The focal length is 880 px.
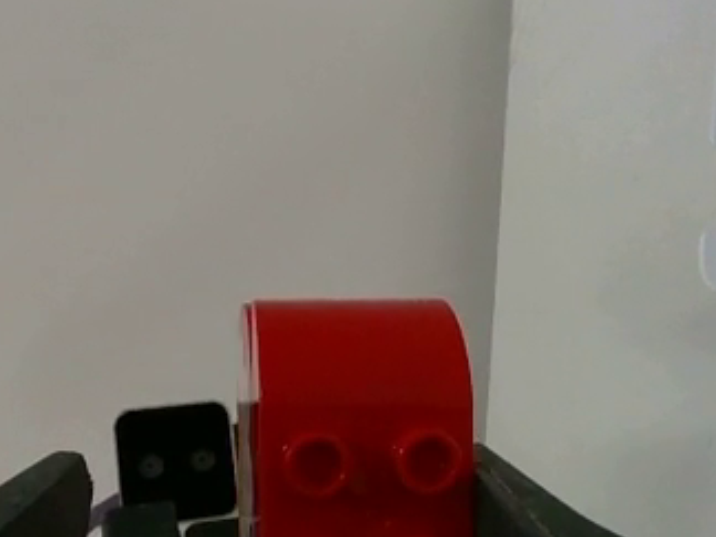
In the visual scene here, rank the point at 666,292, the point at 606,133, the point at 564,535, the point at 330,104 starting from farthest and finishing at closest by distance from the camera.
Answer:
the point at 330,104 → the point at 606,133 → the point at 666,292 → the point at 564,535

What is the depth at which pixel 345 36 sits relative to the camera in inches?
32.33

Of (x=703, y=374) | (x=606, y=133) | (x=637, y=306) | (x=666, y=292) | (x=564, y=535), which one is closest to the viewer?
(x=564, y=535)

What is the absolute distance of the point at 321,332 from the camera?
0.13m

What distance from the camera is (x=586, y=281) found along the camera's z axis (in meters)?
0.55

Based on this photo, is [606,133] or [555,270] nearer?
[606,133]

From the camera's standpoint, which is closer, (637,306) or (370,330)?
(370,330)

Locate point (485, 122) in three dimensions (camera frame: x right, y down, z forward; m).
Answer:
(0.116, -0.132, 0.830)

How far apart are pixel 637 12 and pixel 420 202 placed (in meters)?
0.31

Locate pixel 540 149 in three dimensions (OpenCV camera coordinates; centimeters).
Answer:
(13.3, -8.6, 66.5)

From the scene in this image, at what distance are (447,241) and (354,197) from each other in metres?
0.09

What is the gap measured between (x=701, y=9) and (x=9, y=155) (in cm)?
55.7

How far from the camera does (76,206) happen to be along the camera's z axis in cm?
75.2

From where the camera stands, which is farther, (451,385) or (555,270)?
(555,270)

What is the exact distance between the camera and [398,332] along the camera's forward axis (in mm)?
134

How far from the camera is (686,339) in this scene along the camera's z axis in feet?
1.38

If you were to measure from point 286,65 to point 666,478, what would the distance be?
526 millimetres

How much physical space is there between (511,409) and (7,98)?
0.50 meters

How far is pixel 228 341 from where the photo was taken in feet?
2.48

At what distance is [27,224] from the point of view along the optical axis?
74.2 centimetres

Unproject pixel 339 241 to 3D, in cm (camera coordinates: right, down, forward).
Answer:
(-1.8, -2.2, 78.8)

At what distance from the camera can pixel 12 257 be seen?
734 millimetres

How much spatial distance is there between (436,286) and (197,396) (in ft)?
0.77
